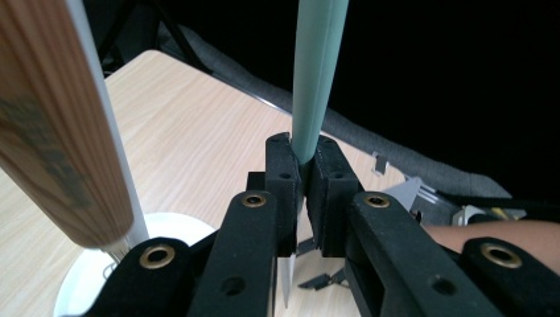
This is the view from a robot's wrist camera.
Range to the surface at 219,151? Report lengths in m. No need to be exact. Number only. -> 0.50
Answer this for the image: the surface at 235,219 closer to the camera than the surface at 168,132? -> Yes
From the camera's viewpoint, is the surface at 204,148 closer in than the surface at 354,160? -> Yes
